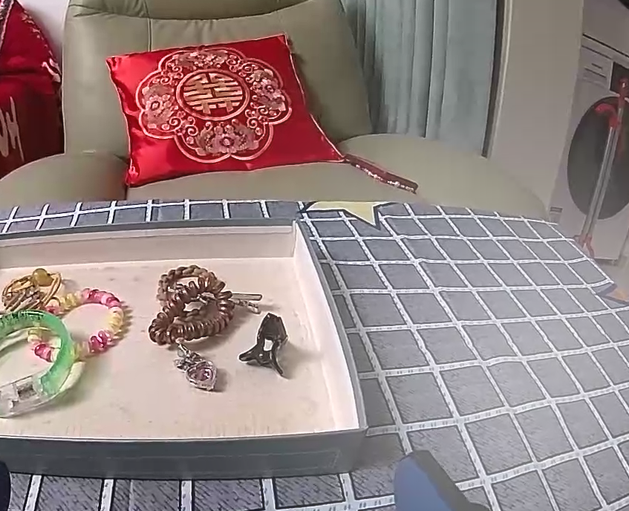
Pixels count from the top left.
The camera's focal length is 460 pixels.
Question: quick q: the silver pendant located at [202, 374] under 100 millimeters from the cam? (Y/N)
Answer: N

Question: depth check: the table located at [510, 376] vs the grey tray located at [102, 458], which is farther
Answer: the table

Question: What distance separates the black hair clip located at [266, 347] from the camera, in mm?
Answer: 268 millimeters

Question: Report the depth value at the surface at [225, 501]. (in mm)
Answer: 187 millimeters

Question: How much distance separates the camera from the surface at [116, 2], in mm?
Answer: 948 millimeters

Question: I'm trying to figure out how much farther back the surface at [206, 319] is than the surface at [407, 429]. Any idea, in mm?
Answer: 41 millimeters

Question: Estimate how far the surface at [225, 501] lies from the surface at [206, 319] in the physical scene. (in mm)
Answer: 122 millimeters

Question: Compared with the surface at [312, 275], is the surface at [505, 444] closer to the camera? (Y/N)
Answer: Y

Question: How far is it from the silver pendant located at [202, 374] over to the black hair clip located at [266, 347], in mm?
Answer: 43 millimeters

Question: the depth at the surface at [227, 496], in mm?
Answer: 189 millimeters

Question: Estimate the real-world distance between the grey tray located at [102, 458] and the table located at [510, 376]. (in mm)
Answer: 257 millimeters

